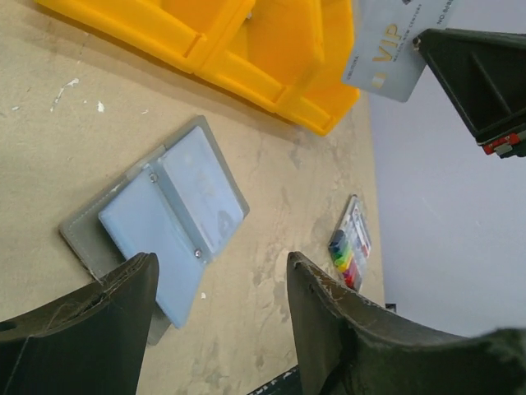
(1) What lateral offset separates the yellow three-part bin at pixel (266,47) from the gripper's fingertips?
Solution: 3.6 centimetres to the right.
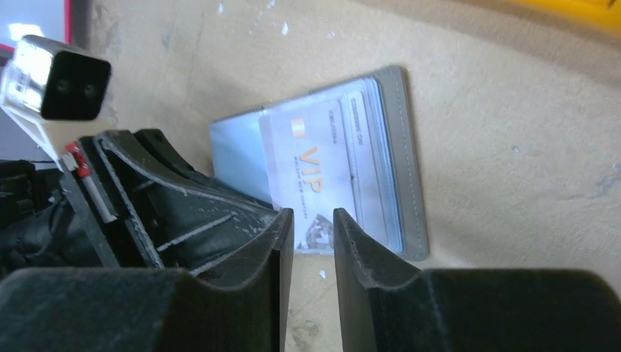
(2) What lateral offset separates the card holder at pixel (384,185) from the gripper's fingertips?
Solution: 3.7 centimetres to the right.
